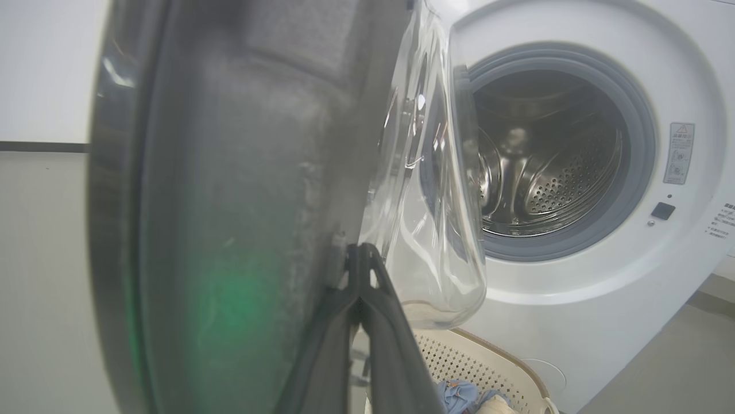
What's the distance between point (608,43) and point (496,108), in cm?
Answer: 14.6 cm.
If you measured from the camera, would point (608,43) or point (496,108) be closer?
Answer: Point (608,43).
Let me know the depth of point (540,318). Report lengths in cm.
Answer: 48.9 cm.
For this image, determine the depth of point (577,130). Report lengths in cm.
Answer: 39.0 cm.
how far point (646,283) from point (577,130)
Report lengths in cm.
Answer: 24.7 cm.
